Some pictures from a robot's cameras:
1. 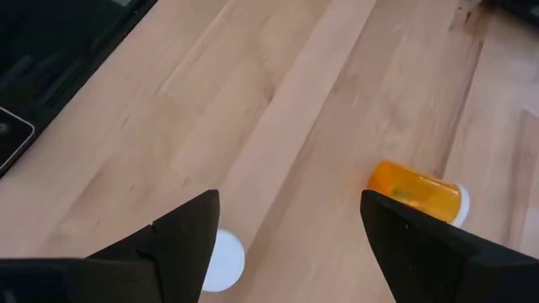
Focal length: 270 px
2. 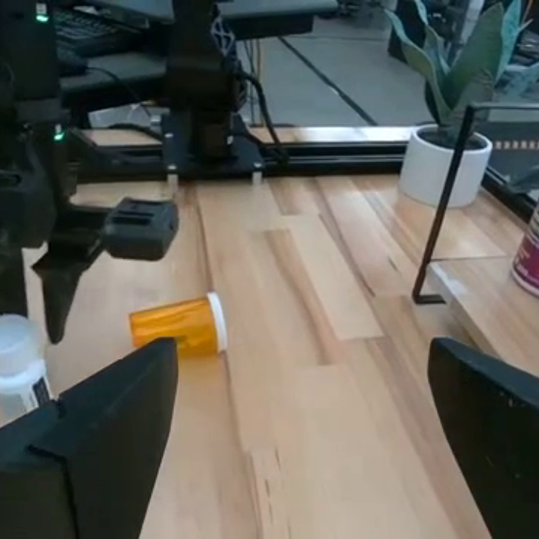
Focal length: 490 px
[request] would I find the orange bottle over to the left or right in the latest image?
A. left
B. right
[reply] A.
